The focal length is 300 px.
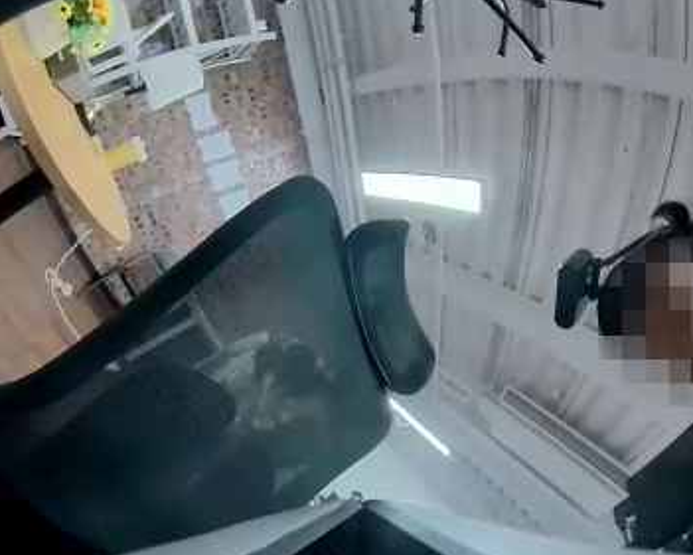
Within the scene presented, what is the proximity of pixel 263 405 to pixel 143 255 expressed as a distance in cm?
238.9

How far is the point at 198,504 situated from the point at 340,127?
3.007 m

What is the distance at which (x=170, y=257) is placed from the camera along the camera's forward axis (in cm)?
237.5

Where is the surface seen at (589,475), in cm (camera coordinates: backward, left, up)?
(-158.9, -193.5, -143.7)

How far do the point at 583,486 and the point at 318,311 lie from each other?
9.226ft

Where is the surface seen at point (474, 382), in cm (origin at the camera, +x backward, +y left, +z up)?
(-300.8, -144.2, -112.3)

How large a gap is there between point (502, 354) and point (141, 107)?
12.443 ft

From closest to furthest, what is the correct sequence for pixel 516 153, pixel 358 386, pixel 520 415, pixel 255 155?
pixel 358 386, pixel 516 153, pixel 520 415, pixel 255 155

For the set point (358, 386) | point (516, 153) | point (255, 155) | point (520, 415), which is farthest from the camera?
point (255, 155)

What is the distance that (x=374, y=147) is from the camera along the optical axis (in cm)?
289.8

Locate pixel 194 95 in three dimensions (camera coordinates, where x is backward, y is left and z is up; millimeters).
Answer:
(-2285, 1246, 1573)

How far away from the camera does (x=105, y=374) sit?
238 millimetres

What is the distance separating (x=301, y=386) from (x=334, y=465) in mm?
191

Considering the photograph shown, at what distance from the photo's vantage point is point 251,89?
8.317 ft

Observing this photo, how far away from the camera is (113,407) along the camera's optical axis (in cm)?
24.1

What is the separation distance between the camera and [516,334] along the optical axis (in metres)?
2.403

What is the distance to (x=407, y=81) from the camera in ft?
7.057

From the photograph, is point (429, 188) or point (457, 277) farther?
point (457, 277)

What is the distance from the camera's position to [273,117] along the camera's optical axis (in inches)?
106.59

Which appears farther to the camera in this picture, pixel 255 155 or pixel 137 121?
pixel 255 155

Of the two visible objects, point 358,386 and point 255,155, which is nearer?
point 358,386

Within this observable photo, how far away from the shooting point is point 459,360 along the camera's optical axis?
312.0 cm

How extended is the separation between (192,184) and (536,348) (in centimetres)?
327.7
